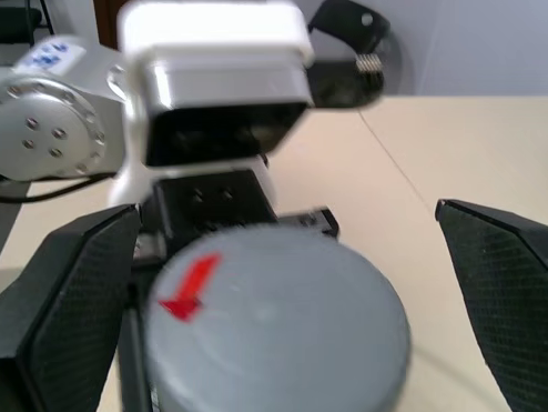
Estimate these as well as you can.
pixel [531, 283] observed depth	7.1 centimetres
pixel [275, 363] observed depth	6.6 centimetres
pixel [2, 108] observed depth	18.3 centimetres
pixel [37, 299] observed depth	6.0 centimetres
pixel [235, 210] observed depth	13.1 centimetres
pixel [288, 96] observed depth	10.4 centimetres
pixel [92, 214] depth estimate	8.5 centimetres
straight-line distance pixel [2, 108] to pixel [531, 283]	20.2 centimetres
